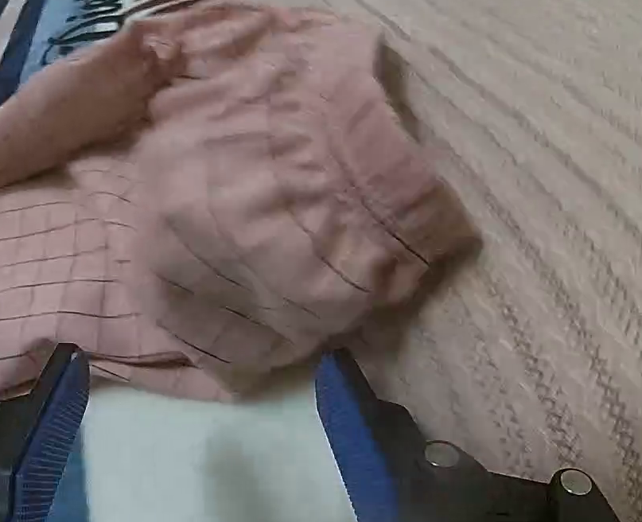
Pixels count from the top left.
Estimate depth: the surface at (551, 66). I need it in centimetres. A rough figure will do.
Answer:
14 cm
Estimate depth: the surface at (554, 31). I need it in centimetres. A rough figure will do.
Answer:
15 cm
Estimate depth: the surface at (137, 368). I need it in centimetres. A rough figure will do.
Answer:
17 cm
Estimate depth: the surface at (376, 261). I need it in centimetres. A rough figure will do.
Answer:
12 cm
Estimate depth: the surface at (170, 402). I need it in centimetres. A rough figure will do.
Answer:
17 cm
Estimate depth: the surface at (162, 364). I need it in centimetres. A rough figure will do.
Answer:
17 cm
what depth is the surface at (577, 335) at
I need it in centimetres. A rough figure will do.
Answer:
10 cm
